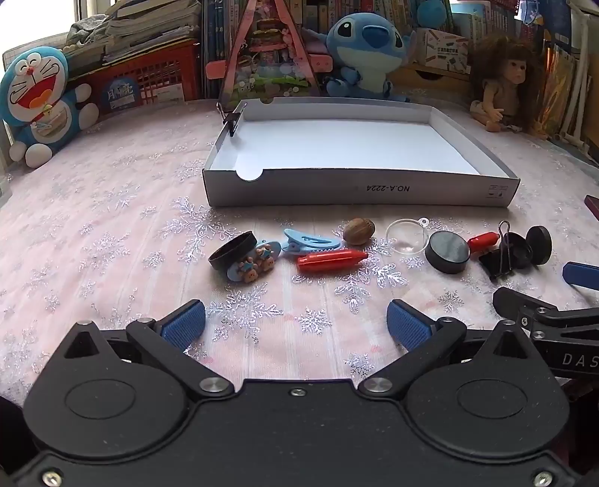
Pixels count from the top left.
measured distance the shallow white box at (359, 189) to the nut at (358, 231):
4.6 centimeters.
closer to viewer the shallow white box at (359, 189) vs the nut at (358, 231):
The nut.
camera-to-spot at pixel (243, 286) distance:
16.6 centimeters.
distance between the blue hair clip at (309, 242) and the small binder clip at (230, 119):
19.8 centimeters.
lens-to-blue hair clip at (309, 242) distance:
18.3 centimeters.
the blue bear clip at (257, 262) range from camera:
17.0 centimeters.
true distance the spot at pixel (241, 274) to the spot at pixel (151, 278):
6.4 centimeters.
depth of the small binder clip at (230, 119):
29.6 centimeters.
